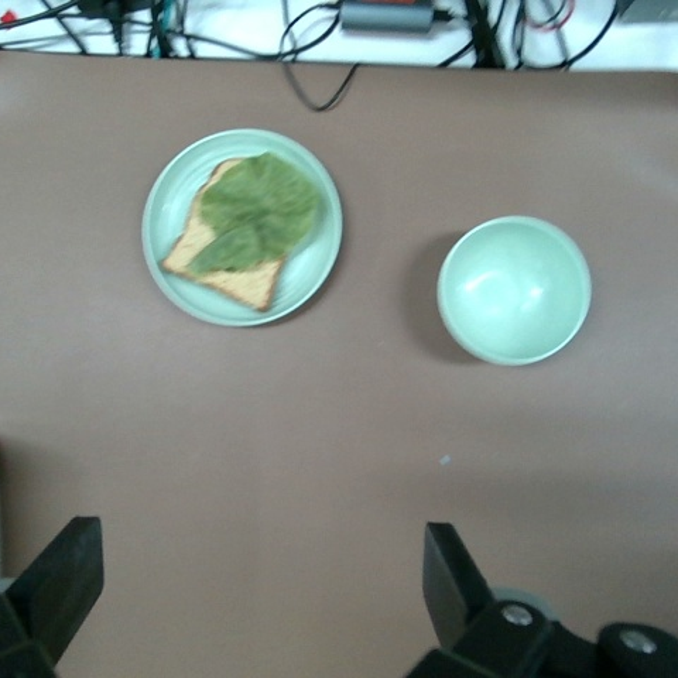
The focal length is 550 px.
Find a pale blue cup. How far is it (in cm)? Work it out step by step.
Position in the image: (514, 283)
Opposite edges: (438, 290), (589, 290)
Apparent size = 589 − 438 = 151 px
Actual size ≈ 13.6 cm
Depth = focal length × actual size / apparent size = 550 × 13.6 / 151 = 49.5 cm
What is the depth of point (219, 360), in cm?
56.7
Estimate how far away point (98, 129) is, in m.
0.584
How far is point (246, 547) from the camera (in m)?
0.559
